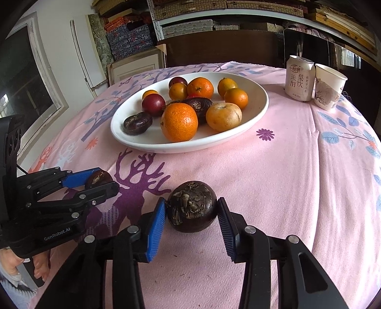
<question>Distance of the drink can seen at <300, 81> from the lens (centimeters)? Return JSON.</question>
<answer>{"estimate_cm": 20.5}</answer>
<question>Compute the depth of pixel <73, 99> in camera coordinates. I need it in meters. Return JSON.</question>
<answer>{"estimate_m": 0.969}</answer>
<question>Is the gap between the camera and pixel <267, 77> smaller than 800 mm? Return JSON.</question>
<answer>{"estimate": true}</answer>
